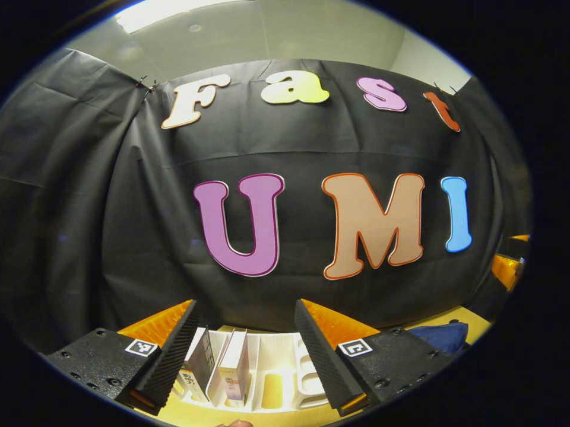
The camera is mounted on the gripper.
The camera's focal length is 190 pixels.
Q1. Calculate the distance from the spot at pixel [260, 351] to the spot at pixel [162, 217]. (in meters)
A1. 0.541 meters

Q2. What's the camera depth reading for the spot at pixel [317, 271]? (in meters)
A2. 0.464 meters

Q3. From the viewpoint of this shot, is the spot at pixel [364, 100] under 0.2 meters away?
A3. No

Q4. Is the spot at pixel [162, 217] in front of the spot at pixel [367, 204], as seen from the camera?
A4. No

